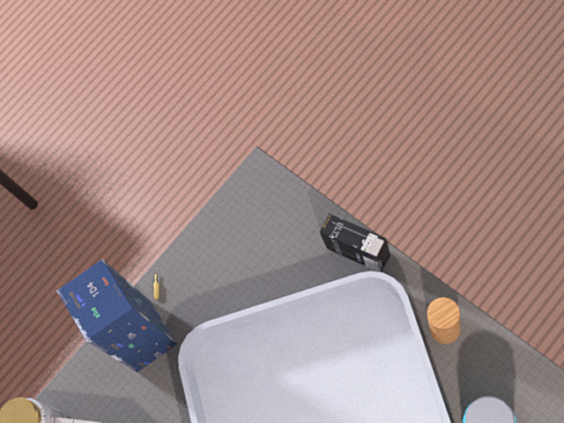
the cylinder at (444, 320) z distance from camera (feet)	3.9
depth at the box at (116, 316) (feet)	3.8
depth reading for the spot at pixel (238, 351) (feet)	4.3
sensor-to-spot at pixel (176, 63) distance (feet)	8.4
